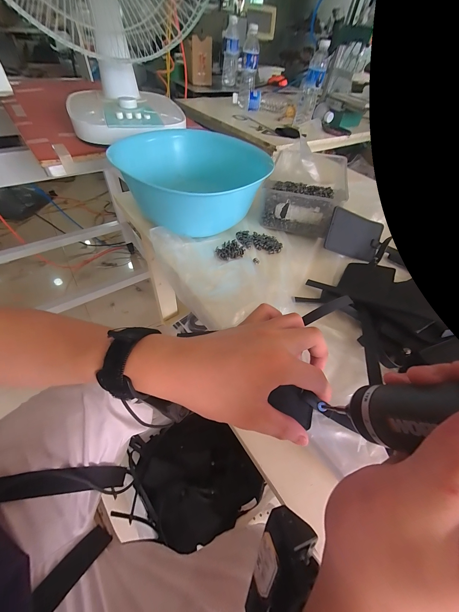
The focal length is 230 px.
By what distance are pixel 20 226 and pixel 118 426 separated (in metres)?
1.640

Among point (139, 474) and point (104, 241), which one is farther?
point (104, 241)

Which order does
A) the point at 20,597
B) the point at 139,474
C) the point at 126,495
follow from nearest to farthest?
the point at 20,597, the point at 139,474, the point at 126,495

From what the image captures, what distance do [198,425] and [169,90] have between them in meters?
1.533

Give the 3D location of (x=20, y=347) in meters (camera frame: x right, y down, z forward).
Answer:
(-0.197, 0.039, 0.219)

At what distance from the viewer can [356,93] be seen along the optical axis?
0.841 meters

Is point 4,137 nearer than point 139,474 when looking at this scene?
No

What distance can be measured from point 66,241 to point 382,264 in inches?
53.54

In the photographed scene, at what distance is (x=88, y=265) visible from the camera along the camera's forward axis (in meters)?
1.374

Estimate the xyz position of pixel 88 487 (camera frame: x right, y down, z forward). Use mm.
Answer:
(-216, 278, 355)

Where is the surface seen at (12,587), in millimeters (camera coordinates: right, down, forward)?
(-224, 291, 240)

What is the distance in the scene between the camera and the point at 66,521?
31.5cm

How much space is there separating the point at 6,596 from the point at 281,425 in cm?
33.5

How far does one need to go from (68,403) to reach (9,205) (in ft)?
5.525

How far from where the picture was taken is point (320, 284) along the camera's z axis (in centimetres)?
31.0

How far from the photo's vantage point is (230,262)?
337 millimetres

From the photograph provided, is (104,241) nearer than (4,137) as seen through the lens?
No

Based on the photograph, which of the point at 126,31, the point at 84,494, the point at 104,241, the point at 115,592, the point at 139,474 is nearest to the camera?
the point at 115,592

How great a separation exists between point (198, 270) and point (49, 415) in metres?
0.330

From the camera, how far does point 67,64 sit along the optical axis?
5.143 ft

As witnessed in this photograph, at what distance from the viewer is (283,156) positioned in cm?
51.1

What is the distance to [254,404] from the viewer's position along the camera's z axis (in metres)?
0.175

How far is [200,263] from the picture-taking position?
324mm
